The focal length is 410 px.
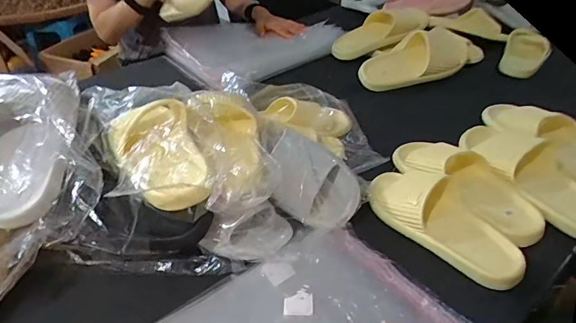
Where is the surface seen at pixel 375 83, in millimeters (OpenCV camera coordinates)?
(198, -176, 920)

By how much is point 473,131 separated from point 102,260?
645 mm

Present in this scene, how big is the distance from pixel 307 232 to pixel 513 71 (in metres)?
0.669

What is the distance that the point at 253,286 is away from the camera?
0.498 m

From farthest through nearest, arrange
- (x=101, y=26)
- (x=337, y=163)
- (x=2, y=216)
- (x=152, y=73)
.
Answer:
(x=152, y=73)
(x=101, y=26)
(x=337, y=163)
(x=2, y=216)

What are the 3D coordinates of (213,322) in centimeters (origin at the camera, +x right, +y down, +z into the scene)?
(-8.4, 18.2, 45.9)

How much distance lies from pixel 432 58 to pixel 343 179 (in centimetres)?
49.8

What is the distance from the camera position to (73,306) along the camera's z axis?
53.7cm

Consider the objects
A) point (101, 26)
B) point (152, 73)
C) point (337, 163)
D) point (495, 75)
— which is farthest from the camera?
point (152, 73)

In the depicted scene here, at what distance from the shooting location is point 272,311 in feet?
1.572

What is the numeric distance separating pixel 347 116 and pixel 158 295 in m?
0.458

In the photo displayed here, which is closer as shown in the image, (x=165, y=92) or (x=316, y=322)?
(x=316, y=322)

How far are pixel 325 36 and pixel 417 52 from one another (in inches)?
11.10

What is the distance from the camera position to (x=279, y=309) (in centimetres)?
48.2

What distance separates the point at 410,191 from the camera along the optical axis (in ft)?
1.911

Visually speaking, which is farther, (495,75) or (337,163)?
(495,75)

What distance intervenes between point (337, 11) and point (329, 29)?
0.241 m

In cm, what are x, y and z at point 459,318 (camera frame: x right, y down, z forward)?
(20.4, 18.6, 48.1)

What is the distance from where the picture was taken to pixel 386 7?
113.2cm

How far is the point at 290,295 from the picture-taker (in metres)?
0.495

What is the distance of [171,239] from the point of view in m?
0.504

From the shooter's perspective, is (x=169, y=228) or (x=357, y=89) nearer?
(x=169, y=228)

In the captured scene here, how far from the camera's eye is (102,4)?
1.151 metres
